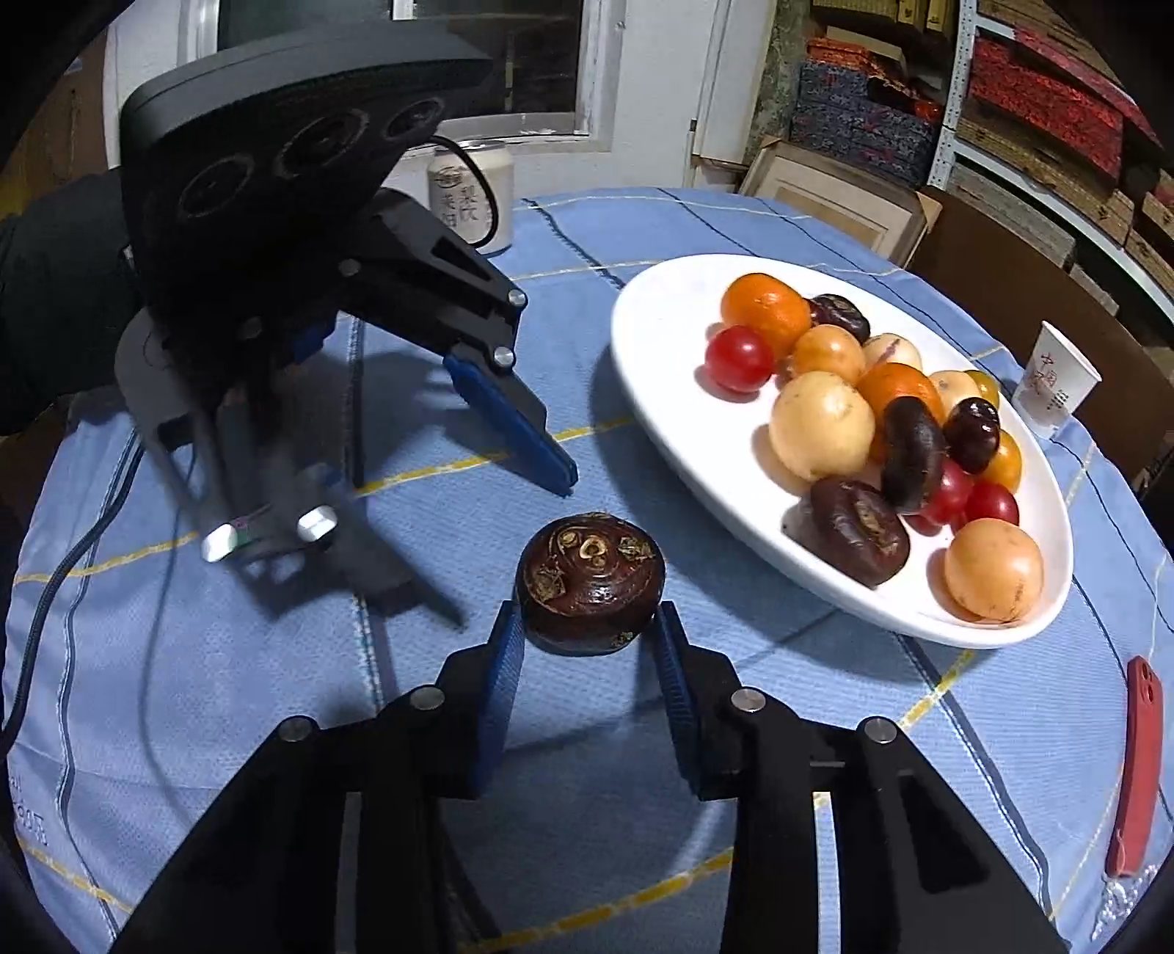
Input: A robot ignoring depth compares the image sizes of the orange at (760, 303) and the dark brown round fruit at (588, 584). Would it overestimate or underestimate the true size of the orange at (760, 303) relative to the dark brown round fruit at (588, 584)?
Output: underestimate
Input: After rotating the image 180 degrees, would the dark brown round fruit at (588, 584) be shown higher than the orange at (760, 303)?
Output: yes
